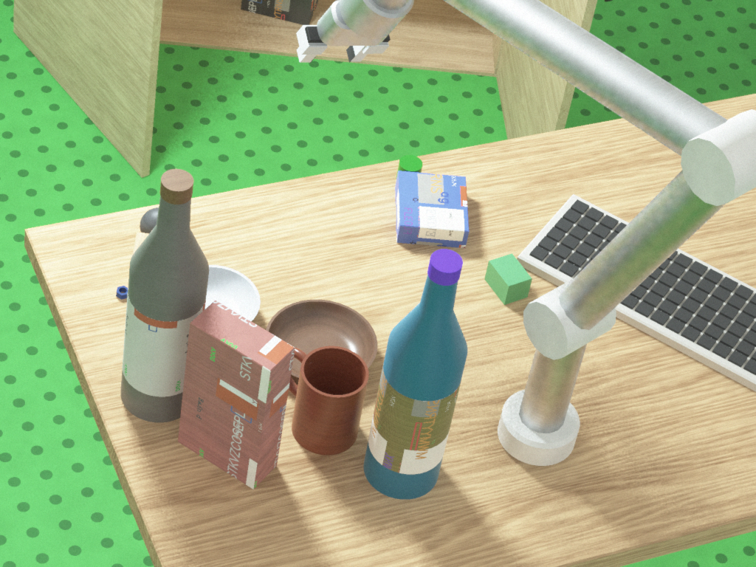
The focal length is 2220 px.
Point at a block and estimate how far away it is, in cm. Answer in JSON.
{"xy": [508, 278], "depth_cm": 239.3}
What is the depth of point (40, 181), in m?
3.474
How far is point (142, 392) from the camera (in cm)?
220.0
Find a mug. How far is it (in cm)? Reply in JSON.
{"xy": [328, 399], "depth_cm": 216.7}
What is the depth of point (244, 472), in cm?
217.8
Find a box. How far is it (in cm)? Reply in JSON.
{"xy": [431, 210], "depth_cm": 245.5}
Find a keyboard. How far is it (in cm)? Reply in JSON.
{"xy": [666, 300], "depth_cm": 242.0}
